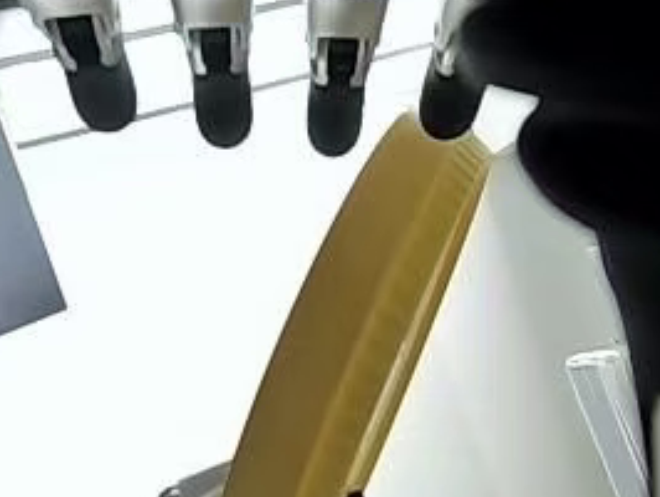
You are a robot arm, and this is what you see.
| the point at x=400, y=269 distance from lens | 0.233 metres |
| the point at x=552, y=187 vs the point at x=378, y=8 closest | The point at x=552, y=187 |
| the point at x=370, y=262 z distance from camera | 0.233 metres |
